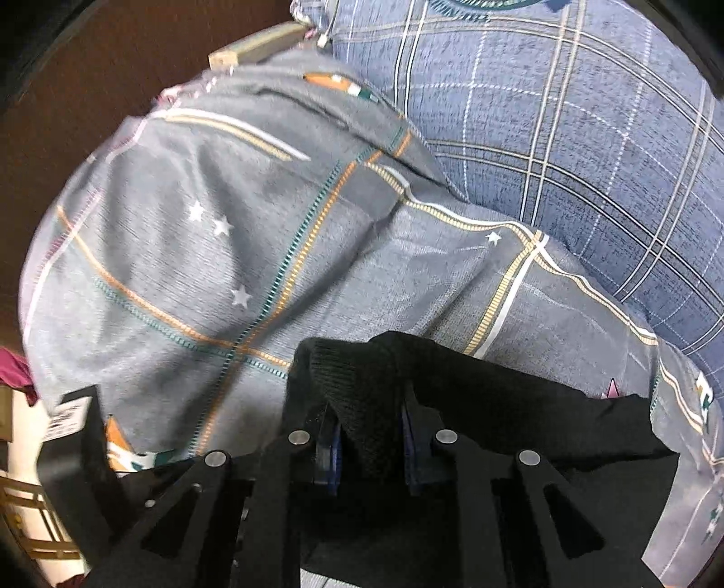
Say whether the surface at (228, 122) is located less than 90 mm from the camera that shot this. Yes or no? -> No.
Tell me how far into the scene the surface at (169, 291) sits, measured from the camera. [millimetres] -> Estimated at 165 mm.
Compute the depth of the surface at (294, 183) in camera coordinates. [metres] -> That's 0.202 m.
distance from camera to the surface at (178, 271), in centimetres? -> 16.9 cm from the camera.
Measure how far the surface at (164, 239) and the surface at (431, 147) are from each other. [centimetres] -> I'd say 27.6 cm.
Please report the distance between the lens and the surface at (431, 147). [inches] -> Looks like 10.4 in.
